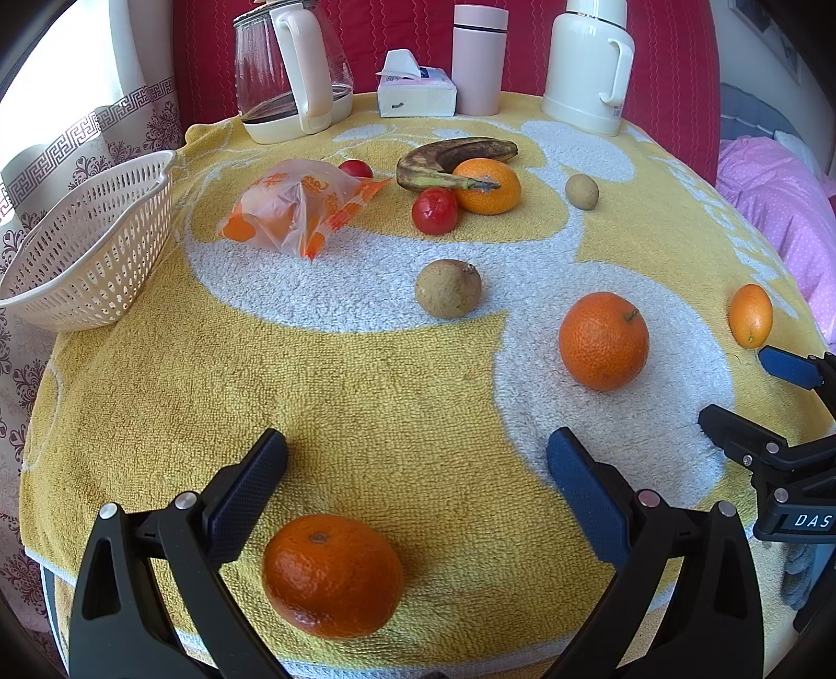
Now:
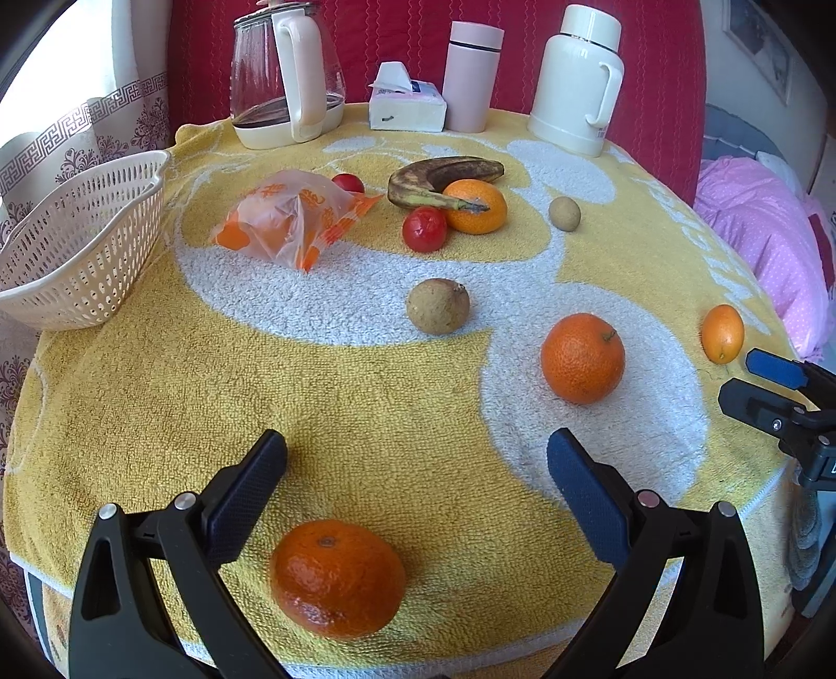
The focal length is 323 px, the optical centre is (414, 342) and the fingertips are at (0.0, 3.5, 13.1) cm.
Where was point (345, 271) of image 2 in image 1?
[353, 257]
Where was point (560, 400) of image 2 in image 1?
[580, 386]
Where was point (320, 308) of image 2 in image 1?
[327, 295]
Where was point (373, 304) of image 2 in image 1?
[381, 289]
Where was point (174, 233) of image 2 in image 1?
[184, 229]
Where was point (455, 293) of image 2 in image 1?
[464, 273]
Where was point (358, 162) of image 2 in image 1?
[367, 149]
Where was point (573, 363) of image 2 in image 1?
[593, 345]
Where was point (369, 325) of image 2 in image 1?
[377, 311]
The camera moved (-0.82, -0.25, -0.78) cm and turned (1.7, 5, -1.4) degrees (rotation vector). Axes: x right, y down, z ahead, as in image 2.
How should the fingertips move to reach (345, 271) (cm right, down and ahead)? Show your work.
Match in image 1: (353, 257)
Lens distortion: small
With the camera's turn undone = (353, 257) rotated by (-1.7, -5, 1.4) degrees = (326, 264)
Disparity in x = 326 − 345 = -19 px
Pixels from centre = 326 − 414 = -88 px
Depth = (focal length × move right − pixels from centre × move ahead) ÷ disparity = (323 × (-0.82) − (-88) × (-0.78)) ÷ (-19) = (-264.86 − 68.64) ÷ (-19) = -333.5 ÷ (-19) = 17.6 cm
Right of the camera ≈ -3.9 cm
Down from the camera ≈ -4.0 cm
Offset = (right, down, depth) − fingertips = (-3.9, -4.0, 17.6) − (0.0, 3.5, 13.1) = (-3.9, -7.5, 4.5) cm
Between the fingers? no
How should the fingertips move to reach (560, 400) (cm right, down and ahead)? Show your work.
Match in image 1: (580, 386)
Lens distortion: too large to triangulate
Depth by eye ≈ 13.7 cm
Right of the camera ≈ 6.8 cm
Down from the camera ≈ 2.7 cm
Offset = (right, down, depth) − fingertips = (6.8, 2.7, 13.7) − (0.0, 3.5, 13.1) = (6.8, -0.8, 0.6) cm
Between the fingers? no
